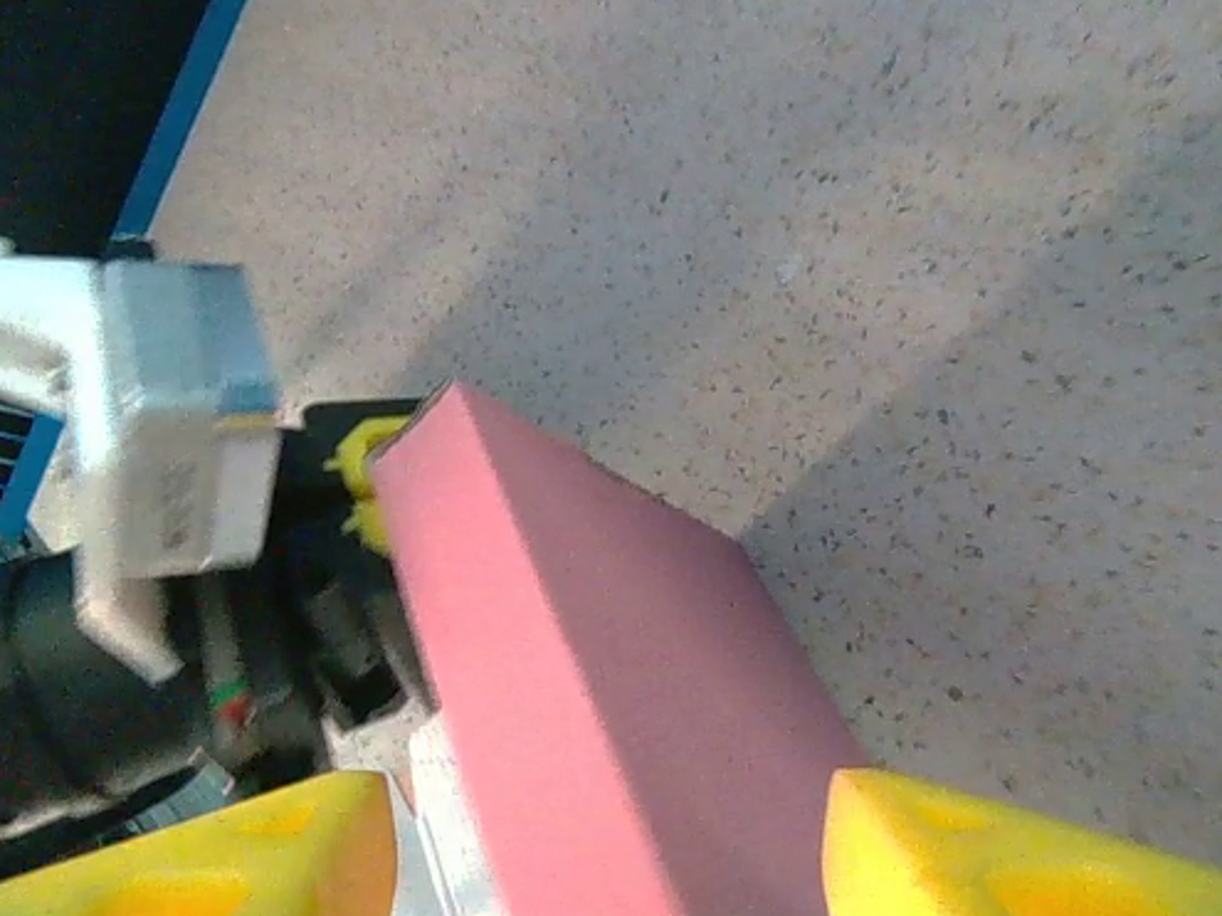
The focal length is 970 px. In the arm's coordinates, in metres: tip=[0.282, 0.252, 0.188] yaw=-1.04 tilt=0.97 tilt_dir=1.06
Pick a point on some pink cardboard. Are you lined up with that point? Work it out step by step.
Pink cardboard: at (648, 732)
Going straight down, the gripper lands at: (1052, 803)
Offset right in the picture ~ -0.032 m
Offset up in the picture ~ 0.012 m
Picture right, in the arm's axes = (cos(yaw), sin(yaw)) = (cos(-1.04), sin(-1.04)) = (0.506, -0.862)
Picture up, in the arm's axes = (-sin(yaw), cos(yaw)) = (0.862, 0.506)
Move = offset right * picture right + offset up * picture up = -0.032 * (0.506, -0.862) + 0.012 * (0.862, 0.506) = (-0.006, 0.034) m
New position = tip + move = (0.282, 0.252) + (-0.006, 0.034) = (0.276, 0.286) m
Length of the move = sqrt((-0.006)**2 + 0.034**2) = 0.035 m
Lined up (within 0.02 m)? 0.035 >= 0.02, so no
